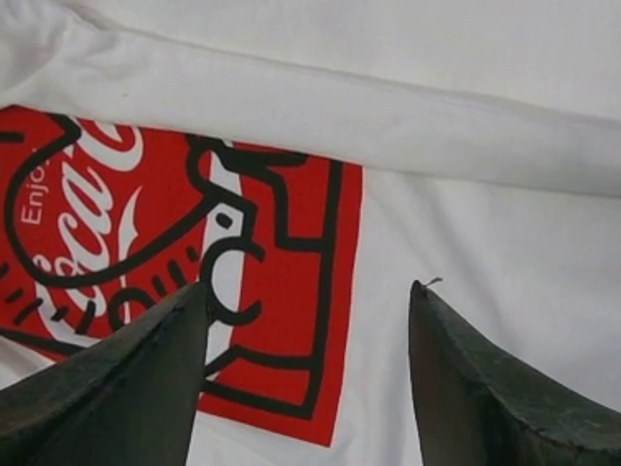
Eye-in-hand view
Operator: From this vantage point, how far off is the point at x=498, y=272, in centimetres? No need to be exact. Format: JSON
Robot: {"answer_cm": 27}
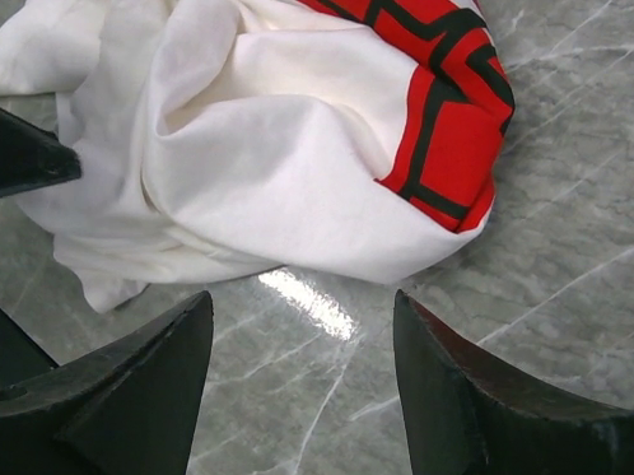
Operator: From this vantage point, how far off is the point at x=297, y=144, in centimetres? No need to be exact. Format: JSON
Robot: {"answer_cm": 25}
